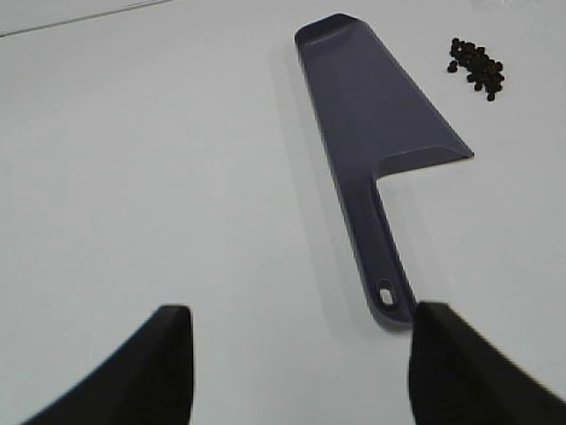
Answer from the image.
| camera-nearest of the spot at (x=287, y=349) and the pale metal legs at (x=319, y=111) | Pale metal legs not found |
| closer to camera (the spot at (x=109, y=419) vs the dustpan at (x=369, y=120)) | The spot at (x=109, y=419) |
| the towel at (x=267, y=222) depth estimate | No towel visible |
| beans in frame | Yes |
